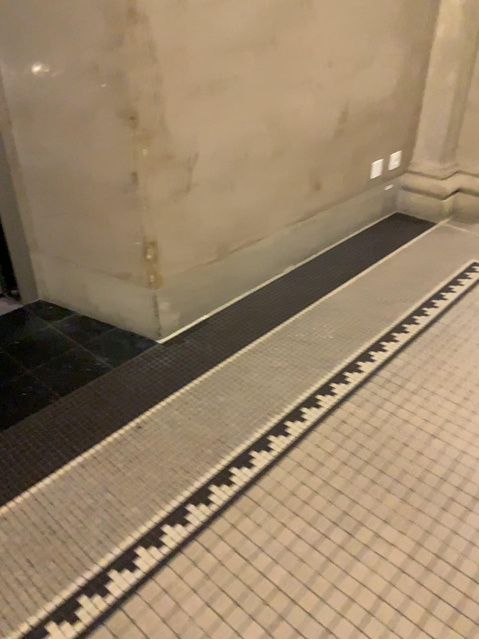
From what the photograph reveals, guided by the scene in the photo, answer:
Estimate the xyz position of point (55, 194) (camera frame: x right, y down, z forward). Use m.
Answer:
(-0.64, -0.41, 1.85)

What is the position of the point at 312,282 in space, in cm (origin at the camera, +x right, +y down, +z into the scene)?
(32, -13, 230)

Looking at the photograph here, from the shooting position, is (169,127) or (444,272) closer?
(169,127)

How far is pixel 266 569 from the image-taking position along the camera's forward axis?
1198mm

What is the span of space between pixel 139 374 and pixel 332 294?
889 millimetres

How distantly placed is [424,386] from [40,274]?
1.49m

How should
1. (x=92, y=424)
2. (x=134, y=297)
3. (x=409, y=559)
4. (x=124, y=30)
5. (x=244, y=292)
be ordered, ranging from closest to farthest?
(x=409, y=559) < (x=124, y=30) < (x=92, y=424) < (x=134, y=297) < (x=244, y=292)

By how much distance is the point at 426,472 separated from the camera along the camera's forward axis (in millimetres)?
1428

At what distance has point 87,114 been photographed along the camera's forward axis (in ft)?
5.26

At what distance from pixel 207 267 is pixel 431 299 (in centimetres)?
93

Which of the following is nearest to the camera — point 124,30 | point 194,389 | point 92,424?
point 124,30

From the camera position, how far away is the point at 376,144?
8.66 ft

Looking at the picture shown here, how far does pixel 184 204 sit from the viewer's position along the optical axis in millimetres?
1809

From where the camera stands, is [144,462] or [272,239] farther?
[272,239]

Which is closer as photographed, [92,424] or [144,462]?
[144,462]

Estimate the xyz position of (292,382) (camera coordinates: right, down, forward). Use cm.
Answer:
(18, 23, 174)

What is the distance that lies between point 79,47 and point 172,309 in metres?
0.89

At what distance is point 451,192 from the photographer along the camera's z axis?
2.84 m

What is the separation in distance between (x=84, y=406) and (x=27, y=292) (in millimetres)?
733

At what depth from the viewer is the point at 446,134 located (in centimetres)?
285

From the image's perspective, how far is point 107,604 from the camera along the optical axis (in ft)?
3.69

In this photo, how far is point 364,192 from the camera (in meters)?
2.71

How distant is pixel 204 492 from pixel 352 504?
1.24 ft
